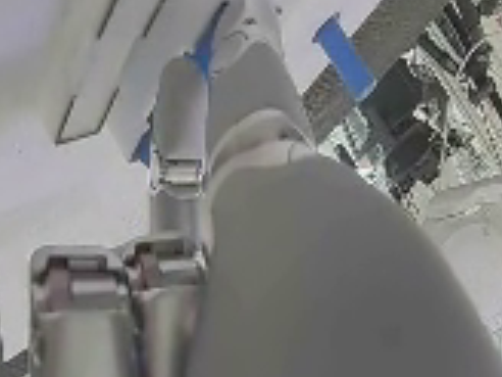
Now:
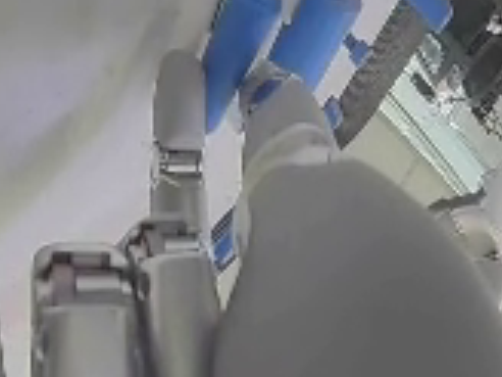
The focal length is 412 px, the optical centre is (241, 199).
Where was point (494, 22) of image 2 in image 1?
[420, 110]
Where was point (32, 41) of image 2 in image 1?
out of view
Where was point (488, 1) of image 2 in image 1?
[417, 89]
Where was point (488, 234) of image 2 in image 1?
hidden
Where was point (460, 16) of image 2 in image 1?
[385, 94]
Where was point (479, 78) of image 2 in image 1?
[400, 159]
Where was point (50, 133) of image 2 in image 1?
out of view
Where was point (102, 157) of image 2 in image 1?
out of view
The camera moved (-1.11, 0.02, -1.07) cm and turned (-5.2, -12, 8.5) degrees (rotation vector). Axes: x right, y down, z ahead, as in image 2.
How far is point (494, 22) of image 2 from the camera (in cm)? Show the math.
Same point in image 1: (420, 110)
Lens distortion: too large to triangulate
Estimated depth ≈ 136.1 cm
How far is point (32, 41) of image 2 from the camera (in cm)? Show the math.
Same point in image 1: out of view, so can't triangulate
Estimated depth ≈ 8.4 cm
